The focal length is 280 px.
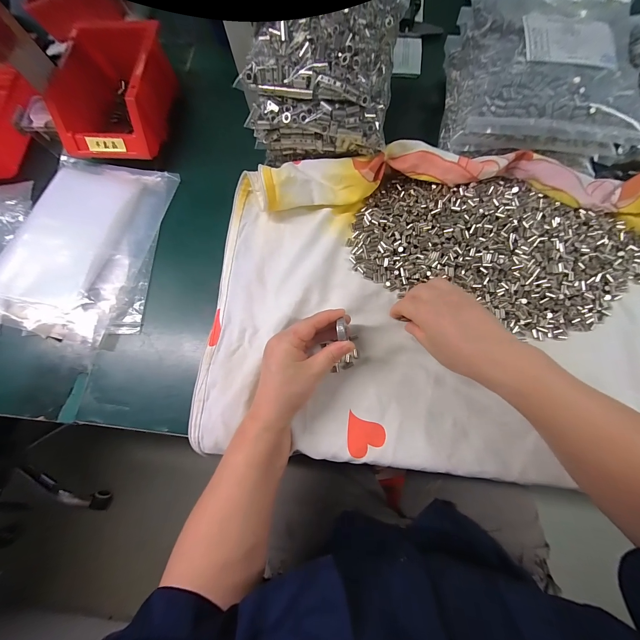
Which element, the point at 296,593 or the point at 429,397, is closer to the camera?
the point at 296,593

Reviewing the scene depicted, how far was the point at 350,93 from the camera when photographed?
290mm

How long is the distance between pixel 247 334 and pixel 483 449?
293 millimetres

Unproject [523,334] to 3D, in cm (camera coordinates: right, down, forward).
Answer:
(24.1, 1.8, 32.9)

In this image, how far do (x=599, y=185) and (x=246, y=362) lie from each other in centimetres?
49.2

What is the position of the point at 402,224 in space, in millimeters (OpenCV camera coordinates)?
(107, -123, 360)

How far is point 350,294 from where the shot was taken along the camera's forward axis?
0.353m

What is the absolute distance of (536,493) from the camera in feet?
1.403

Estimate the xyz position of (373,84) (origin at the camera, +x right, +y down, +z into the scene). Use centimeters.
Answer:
(5.8, -25.7, 30.2)

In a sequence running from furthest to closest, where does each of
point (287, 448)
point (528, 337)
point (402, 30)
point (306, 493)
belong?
point (402, 30) > point (306, 493) > point (528, 337) > point (287, 448)

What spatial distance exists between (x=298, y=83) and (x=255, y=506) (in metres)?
0.431

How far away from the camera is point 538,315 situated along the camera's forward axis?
32.8 cm

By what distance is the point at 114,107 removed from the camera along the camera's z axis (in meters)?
0.442

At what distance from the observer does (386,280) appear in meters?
0.352

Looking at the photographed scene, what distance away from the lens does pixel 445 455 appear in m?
0.296

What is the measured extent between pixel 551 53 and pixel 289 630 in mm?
579

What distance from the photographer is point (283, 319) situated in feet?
1.086

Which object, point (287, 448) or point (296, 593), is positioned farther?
point (287, 448)

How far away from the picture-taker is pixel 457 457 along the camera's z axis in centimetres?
29.5

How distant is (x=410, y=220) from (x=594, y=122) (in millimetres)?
213

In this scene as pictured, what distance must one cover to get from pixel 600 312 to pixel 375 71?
382 millimetres

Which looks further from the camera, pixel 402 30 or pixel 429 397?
pixel 402 30

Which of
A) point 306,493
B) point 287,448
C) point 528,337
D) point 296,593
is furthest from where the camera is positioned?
point 306,493
